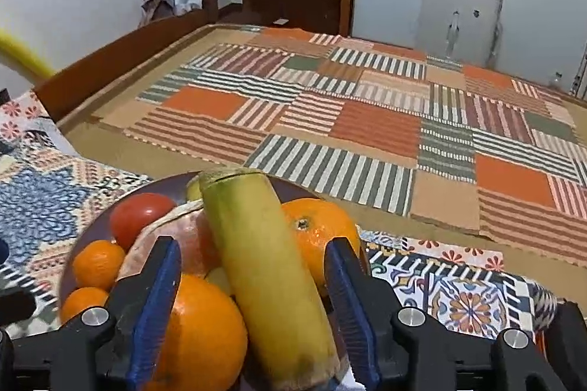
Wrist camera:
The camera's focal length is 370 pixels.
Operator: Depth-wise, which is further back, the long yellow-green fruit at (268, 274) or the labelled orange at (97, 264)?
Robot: I'd go with the labelled orange.
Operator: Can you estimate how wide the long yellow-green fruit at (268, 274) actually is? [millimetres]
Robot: Approximately 35 millimetres.
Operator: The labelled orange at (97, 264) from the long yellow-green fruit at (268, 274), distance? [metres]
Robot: Approximately 0.102 metres.
